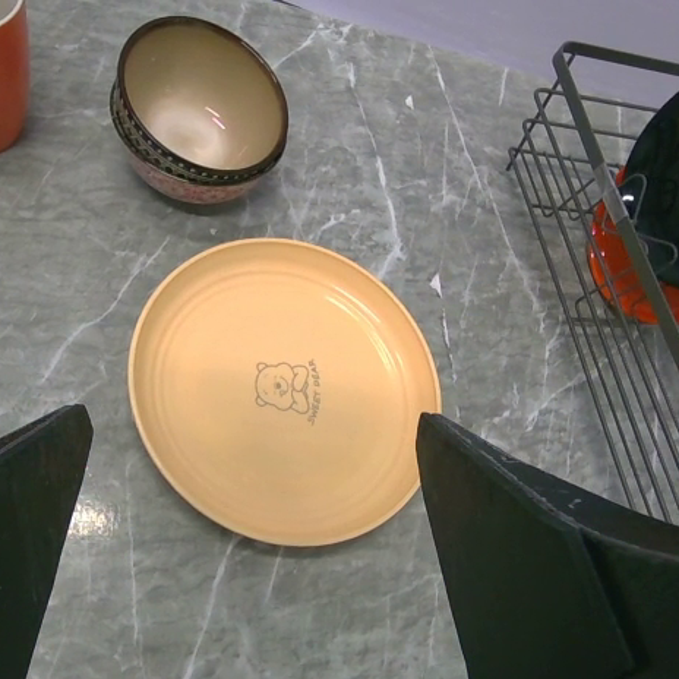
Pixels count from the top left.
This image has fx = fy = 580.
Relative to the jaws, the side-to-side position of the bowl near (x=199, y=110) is 5.1 cm left.
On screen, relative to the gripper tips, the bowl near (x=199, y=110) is higher.
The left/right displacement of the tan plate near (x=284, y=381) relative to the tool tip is 1.0 cm right.
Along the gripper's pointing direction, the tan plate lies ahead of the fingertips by 14.3 cm.
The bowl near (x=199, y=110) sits 40.5 cm from the camera.
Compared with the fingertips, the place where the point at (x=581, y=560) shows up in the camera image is lower.
